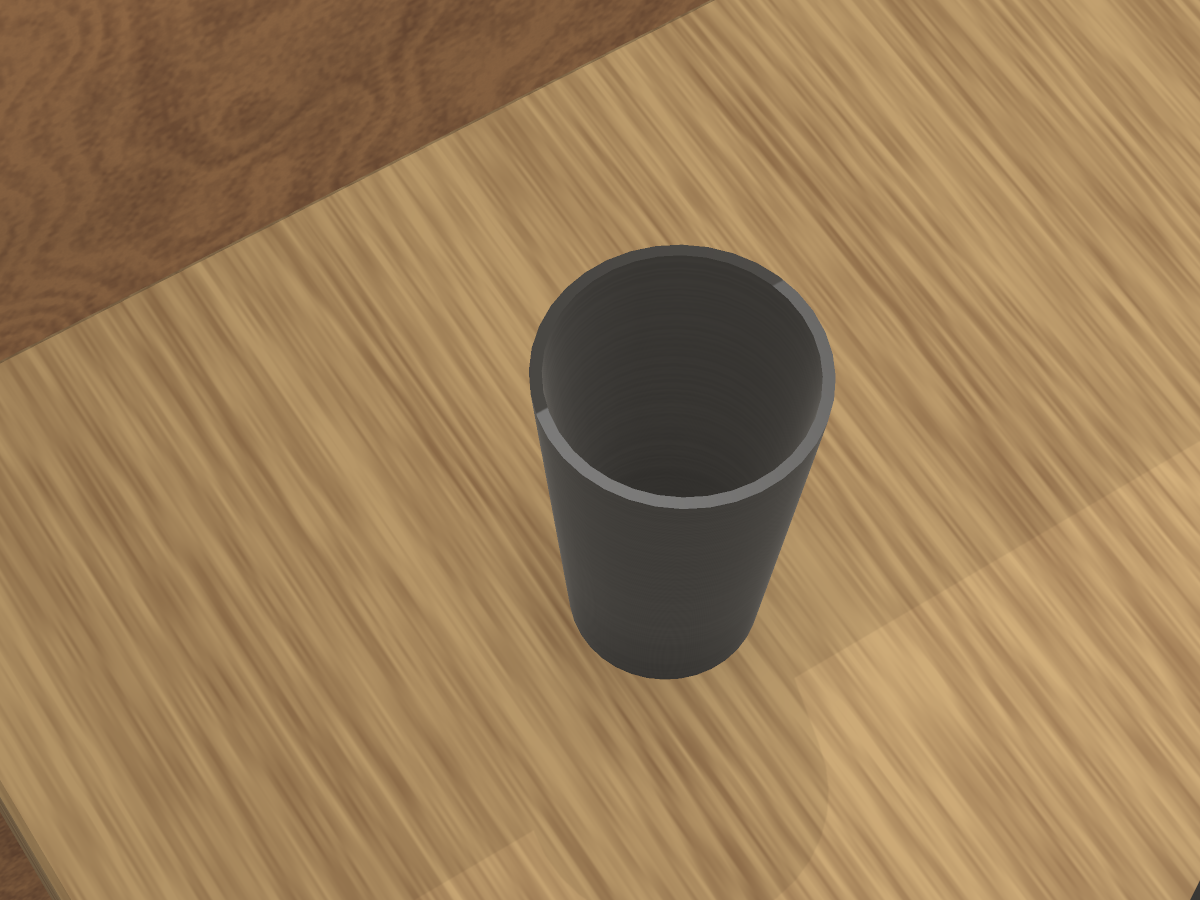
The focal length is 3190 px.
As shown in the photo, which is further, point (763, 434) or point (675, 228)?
point (675, 228)

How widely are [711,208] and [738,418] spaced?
0.377 feet

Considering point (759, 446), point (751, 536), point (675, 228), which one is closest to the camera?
point (751, 536)

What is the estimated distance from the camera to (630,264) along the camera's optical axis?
0.754 metres

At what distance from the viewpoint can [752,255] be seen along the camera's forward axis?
89.0cm

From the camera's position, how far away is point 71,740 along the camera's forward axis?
0.813 m

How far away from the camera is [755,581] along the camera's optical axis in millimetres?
785

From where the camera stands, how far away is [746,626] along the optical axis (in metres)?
0.818

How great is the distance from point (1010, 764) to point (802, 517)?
8.8 centimetres

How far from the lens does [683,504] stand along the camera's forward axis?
72.2 centimetres

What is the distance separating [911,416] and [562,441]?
16.5cm

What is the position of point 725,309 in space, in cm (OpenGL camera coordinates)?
(3.0, 3.4, -76.8)

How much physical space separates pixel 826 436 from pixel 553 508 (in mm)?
114

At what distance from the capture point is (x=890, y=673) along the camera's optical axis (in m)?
0.827

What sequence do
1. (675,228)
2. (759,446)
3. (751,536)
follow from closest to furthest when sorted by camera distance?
(751,536)
(759,446)
(675,228)

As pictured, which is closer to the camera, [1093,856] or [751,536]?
[751,536]

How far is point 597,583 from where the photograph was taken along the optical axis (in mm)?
781

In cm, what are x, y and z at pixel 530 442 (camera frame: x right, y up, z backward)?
(-1.9, 0.2, -85.9)

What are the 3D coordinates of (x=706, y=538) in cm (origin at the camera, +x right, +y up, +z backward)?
(2.5, -2.1, -73.9)

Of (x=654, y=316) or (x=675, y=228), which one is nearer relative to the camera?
(x=654, y=316)

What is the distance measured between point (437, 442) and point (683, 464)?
2.89 inches

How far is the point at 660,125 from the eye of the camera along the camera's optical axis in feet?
2.987

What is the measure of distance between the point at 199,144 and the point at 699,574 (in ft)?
0.779
